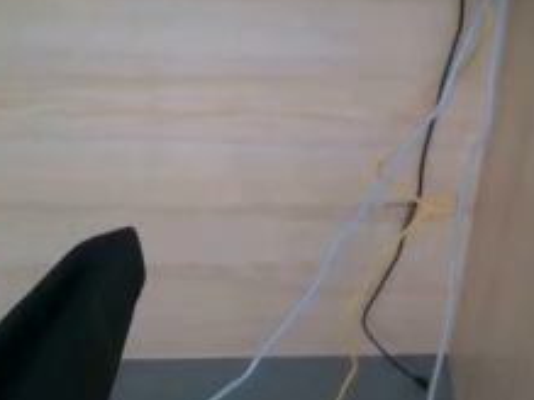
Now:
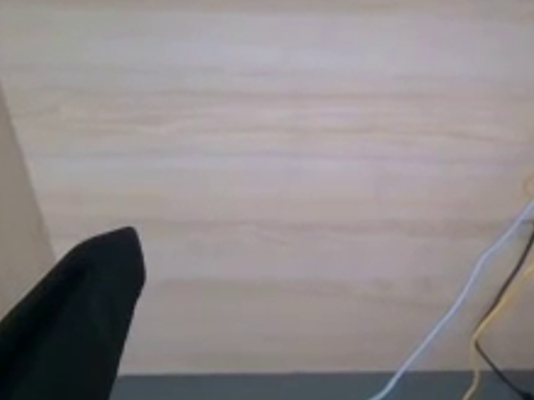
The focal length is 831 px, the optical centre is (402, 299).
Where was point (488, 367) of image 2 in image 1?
[378, 352]
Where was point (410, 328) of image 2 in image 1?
[299, 312]
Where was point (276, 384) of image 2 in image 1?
[170, 368]
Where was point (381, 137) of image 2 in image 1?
[240, 120]
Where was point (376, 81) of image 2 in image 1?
[226, 63]
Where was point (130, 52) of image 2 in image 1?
out of view
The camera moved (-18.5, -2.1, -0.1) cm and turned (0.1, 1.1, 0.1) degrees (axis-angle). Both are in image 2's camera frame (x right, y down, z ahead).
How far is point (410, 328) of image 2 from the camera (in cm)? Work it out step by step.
In image 1: (299, 312)
Lens distortion: small
With the camera's turn undone = (299, 312) rotated by (-0.1, -1.1, -0.1) degrees = (283, 314)
Shift in x = 283 - 410 = -127 px
Pixels from centre = 283 - 402 = -119 px
Depth = (focal length * move right - pixels from centre * move ahead) / shift = (831 * (-18.5) - (-119) * (-0.1)) / (-127) = (-15373.5 - 11.9) / (-127) = -15385.4 / (-127) = 121.1 cm
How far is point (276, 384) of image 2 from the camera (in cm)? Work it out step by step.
In image 1: (170, 368)
Lens distortion: small
With the camera's turn undone = (170, 368) rotated by (-0.1, -1.1, -0.1) degrees = (153, 370)
Shift in x = 153 - 276 = -123 px
Pixels from centre = 153 - 402 = -249 px
Depth = (focal length * move right - pixels from centre * move ahead) / shift = (831 * (-18.5) - (-249) * (-0.1)) / (-123) = (-15373.5 - 24.9) / (-123) = -15398.4 / (-123) = 125.2 cm
